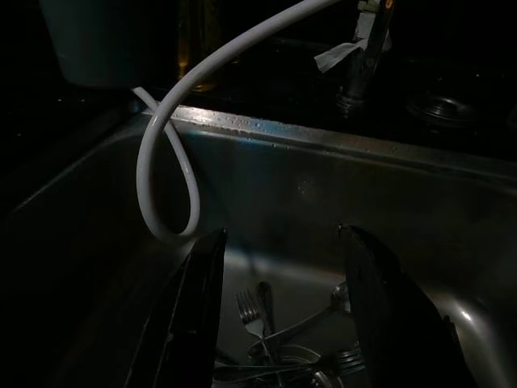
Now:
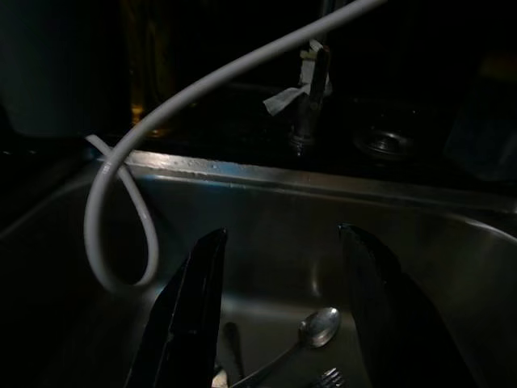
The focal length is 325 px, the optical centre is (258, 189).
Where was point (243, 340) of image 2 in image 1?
[275, 299]
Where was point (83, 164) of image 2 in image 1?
[129, 116]
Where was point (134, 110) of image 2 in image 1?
[181, 63]
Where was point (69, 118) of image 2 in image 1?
[117, 68]
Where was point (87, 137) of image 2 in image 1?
[134, 90]
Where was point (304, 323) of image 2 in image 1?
[337, 288]
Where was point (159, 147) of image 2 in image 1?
[203, 103]
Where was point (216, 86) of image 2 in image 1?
[269, 35]
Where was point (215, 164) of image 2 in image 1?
[259, 122]
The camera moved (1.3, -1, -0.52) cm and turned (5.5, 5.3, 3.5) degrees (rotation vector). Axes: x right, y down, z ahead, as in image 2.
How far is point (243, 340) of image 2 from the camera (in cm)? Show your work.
In image 1: (275, 299)
Lens distortion: small
Corrected for the turn = (275, 299) rotated by (-5.5, -5.3, -3.5) degrees = (253, 334)
Disparity in x = 253 − 243 = 10 px
Pixels from centre = 253 − 258 = -5 px
Depth = (focal length × move right − pixels from centre × move ahead) / disparity = (325 × 1.3 − (-5) × (-0.52)) / 10 = (422.5 − 2.6) / 10 = 419.9 / 10 = 42.0 cm
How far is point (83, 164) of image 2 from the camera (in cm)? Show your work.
In image 1: (129, 116)
Lens distortion: small
Corrected for the turn = (129, 116) rotated by (-5.5, -5.3, -3.5) degrees = (92, 155)
Disparity in x = 92 − 83 = 9 px, too small to triangulate
Estimated depth ≈ 36.6 cm
